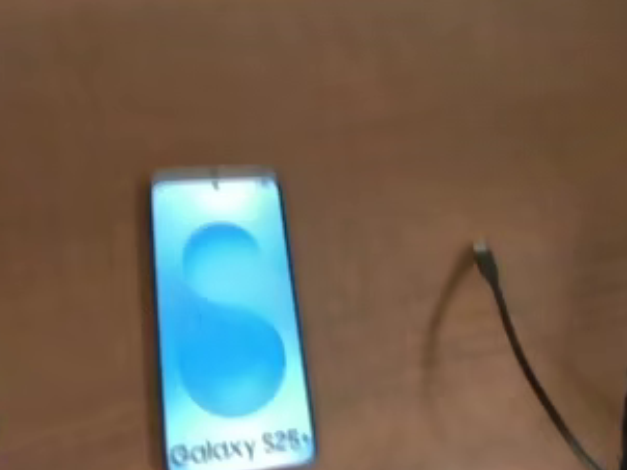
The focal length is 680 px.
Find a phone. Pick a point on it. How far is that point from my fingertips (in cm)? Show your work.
Where the fingertips would meet: at (301, 412), depth ≈ 9.5 cm
Phone: at (235, 400), depth ≈ 33.9 cm
Forward = object depth - fingertip depth = 33.9 - 9.5 = 24.4 cm
Right of the fingertips ≈ -3.6 cm
Down from the fingertips ≈ 8.0 cm
Total distance = sqrt(forward^2 + right^2 + down^2) = sqrt(24.4^2 + (-3.6)^2 + 8.0^2) = 25.9 cm
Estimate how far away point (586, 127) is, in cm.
48.0
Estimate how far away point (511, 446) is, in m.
0.367
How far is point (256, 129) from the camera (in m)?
0.415
